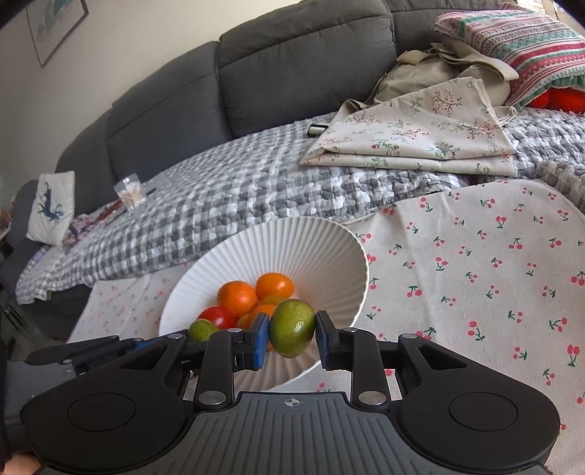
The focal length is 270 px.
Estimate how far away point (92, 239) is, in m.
0.557
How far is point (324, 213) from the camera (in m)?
0.332
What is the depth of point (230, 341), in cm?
8.7
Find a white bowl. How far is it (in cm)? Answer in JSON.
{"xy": [317, 253], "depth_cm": 27.7}
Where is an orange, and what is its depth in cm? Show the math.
Location: (273, 282)
Endpoints: (256, 286), (293, 285)
Size in pixels = √((293 - 256)² + (286 - 285)²) = 37 px
Real size ≈ 3.7 cm
Distance from the camera = focal length × real size / size in pixels = 270 × 3.7 / 37 = 27.0 cm
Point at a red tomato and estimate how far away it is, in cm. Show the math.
Location: (218, 315)
Endpoints: (205, 309), (236, 325)
Size in pixels = √((236 - 205)² + (325 - 309)²) = 35 px
Real size ≈ 3.1 cm
Distance from the camera = focal length × real size / size in pixels = 270 × 3.1 / 35 = 23.9 cm
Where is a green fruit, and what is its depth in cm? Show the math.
Location: (291, 327)
Endpoints: (271, 318), (312, 337)
Size in pixels = √((312 - 271)² + (337 - 318)²) = 45 px
Real size ≈ 2.2 cm
Distance from the camera = focal length × real size / size in pixels = 270 × 2.2 / 45 = 13.2 cm
